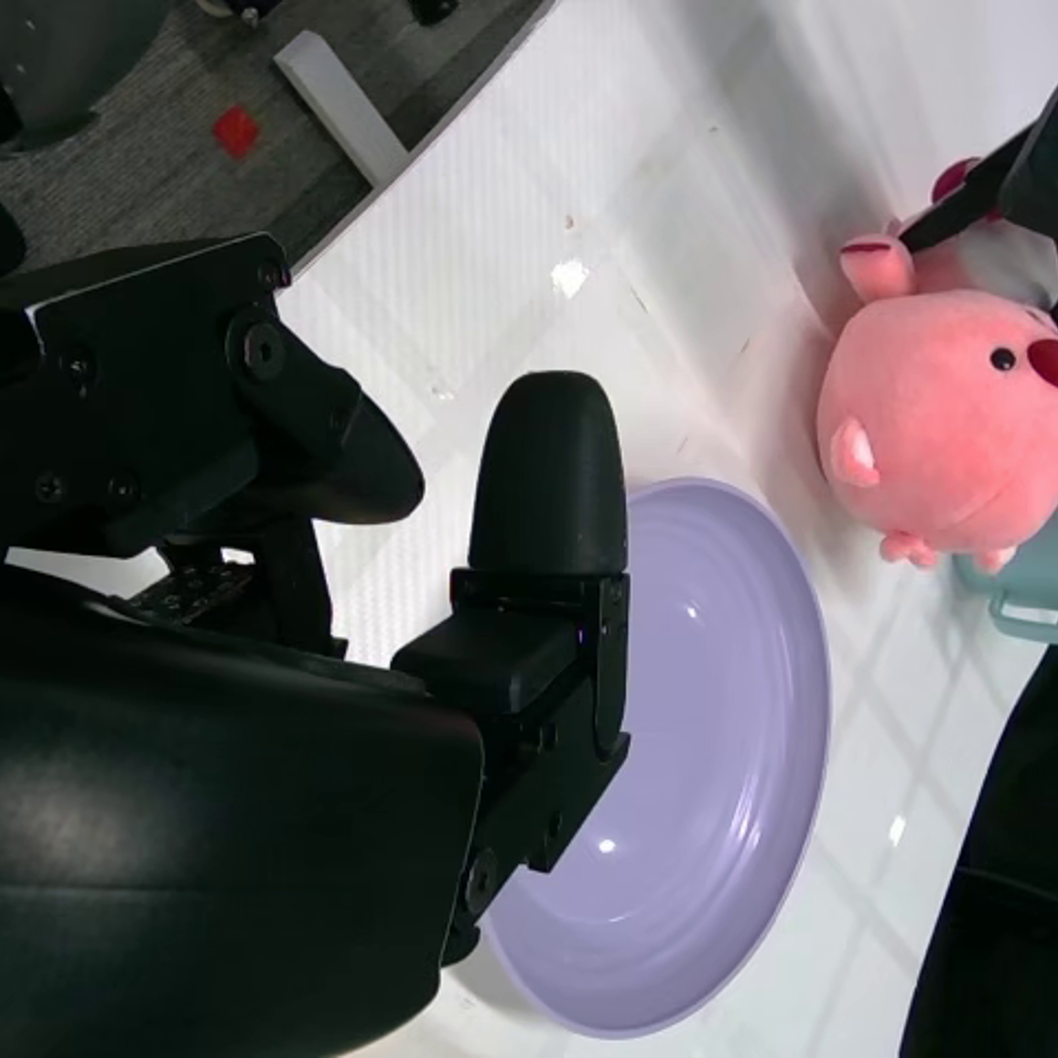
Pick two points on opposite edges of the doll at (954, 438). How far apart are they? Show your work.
Physical span ≈ 14.1 cm
Edges: (954, 241), (954, 549)
Span in pixels = 549 − 241 = 308 px
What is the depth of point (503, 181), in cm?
29.9
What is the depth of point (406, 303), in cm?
27.6
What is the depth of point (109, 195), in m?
0.869
